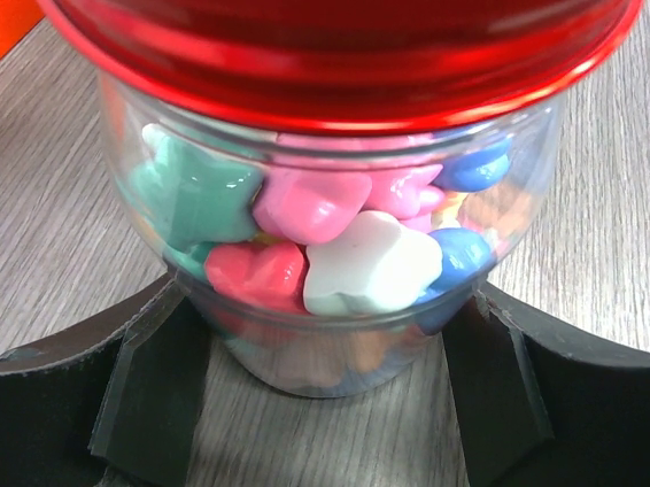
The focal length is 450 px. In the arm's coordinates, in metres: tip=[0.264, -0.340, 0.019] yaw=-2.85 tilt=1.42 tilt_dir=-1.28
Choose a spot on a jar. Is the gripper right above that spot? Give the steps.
Jar: at (331, 116)
Going straight down, the gripper lands at: (328, 277)
Error right in the picture ≈ 0.001 m
Error up in the picture ≈ -0.024 m, ignoring height (the point only appears above the landing spot because of the viewpoint)
Picture right, in the arm's axes = (cos(yaw), sin(yaw)) = (cos(-2.85), sin(-2.85)) = (-0.958, -0.287)
Picture up, in the arm's axes = (-sin(yaw), cos(yaw)) = (0.287, -0.958)
Move = error right × picture right + error up × picture up = 0.001 × (-0.958, -0.287) + (-0.024) × (0.287, -0.958) = (-0.008, 0.023) m
Goal = tip + move = (0.264, -0.340) + (-0.008, 0.023) = (0.256, -0.317) m
Length of the move = √((-0.008)² + 0.023²) = 0.024 m
Lined up (within 0.02 m)? 0.024 ≥ 0.02, so no
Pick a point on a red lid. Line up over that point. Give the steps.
Red lid: at (316, 33)
Going straight down, the gripper lands at: (328, 277)
Error right in the picture ≈ 0.000 m
Error up in the picture ≈ -0.022 m, ignoring height (the point only appears above the landing spot because of the viewpoint)
Picture right, in the arm's axes = (cos(yaw), sin(yaw)) = (cos(-2.85), sin(-2.85)) = (-0.958, -0.287)
Picture up, in the arm's axes = (-sin(yaw), cos(yaw)) = (0.287, -0.958)
Move = error right × picture right + error up × picture up = 0.000 × (-0.958, -0.287) + (-0.022) × (0.287, -0.958) = (-0.006, 0.021) m
Goal = tip + move = (0.264, -0.340) + (-0.006, 0.021) = (0.258, -0.319) m
Length of the move = √((-0.006)² + 0.021²) = 0.022 m
Already lined up (within 0.02 m)? 0.022 ≥ 0.02, so no
